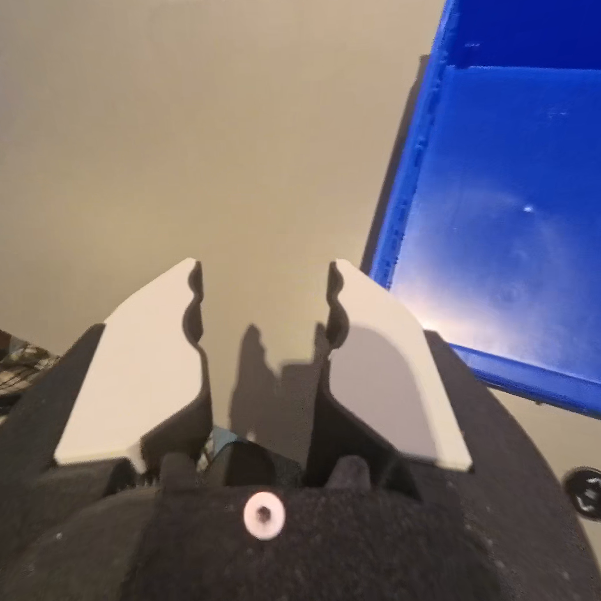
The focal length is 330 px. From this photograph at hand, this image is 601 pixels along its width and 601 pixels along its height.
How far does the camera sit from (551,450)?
0.28m

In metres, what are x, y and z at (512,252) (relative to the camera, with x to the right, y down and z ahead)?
(0.174, -0.041, 0.297)

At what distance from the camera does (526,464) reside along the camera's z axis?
0.218 ft

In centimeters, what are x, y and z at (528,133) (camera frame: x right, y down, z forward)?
(19.7, -14.8, 30.8)

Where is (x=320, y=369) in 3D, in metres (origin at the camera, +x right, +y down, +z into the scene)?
(0.015, 0.063, 0.311)

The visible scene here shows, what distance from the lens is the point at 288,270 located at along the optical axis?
330 millimetres

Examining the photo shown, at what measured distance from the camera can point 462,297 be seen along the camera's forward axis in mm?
298

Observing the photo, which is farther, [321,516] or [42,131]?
[42,131]

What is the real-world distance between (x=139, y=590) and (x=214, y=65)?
0.48 meters

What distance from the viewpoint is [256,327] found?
1.072 ft

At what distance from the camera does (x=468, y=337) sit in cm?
29.3

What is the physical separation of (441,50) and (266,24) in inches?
9.78

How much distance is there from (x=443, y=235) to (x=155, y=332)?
285 mm

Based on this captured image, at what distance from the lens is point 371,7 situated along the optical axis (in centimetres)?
35.5

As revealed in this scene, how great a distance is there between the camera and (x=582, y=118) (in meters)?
0.30

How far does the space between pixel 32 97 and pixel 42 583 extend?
24.64 inches

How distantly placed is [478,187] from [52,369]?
1.113 feet

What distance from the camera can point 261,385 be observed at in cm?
31.8

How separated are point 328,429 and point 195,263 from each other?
2.87 inches
